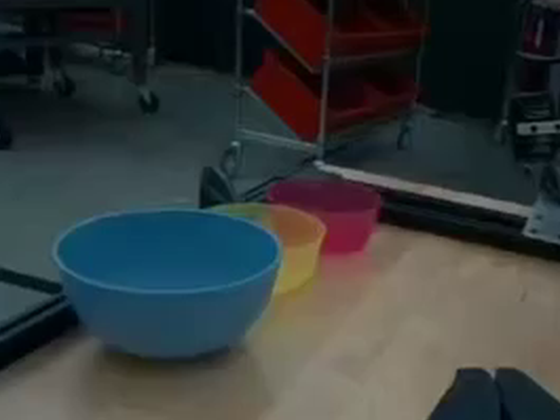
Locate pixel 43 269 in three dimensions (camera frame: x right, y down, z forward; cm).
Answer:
(-71.3, 19.3, 232.6)

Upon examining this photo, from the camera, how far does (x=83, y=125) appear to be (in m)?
3.96

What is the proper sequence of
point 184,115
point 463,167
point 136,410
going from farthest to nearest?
point 184,115 > point 463,167 > point 136,410

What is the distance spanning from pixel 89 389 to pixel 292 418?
13.2 cm

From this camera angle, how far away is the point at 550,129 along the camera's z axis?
1.773 ft

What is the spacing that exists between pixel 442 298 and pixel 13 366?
0.34m

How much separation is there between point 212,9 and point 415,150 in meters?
1.93

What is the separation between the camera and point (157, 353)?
465 mm

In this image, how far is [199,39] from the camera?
5.20 m

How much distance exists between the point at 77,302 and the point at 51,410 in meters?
0.07

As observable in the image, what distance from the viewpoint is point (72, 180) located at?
311.9 centimetres

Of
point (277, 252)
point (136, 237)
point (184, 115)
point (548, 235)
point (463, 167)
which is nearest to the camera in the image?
point (277, 252)

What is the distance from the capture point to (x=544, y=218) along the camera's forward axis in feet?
2.52

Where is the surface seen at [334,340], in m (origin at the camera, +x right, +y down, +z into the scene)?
(0.043, 0.102, 0.534)

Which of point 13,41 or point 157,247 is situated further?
point 13,41

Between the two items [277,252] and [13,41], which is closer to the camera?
[277,252]

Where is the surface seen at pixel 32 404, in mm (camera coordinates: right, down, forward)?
(-148, 121, 451)

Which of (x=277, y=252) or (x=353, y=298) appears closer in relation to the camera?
(x=277, y=252)

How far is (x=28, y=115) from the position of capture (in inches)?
159.17

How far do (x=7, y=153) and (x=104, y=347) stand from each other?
3.11 m

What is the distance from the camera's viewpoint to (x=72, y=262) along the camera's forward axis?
507mm

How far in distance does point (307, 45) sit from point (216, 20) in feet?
6.88

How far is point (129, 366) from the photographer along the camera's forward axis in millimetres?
492
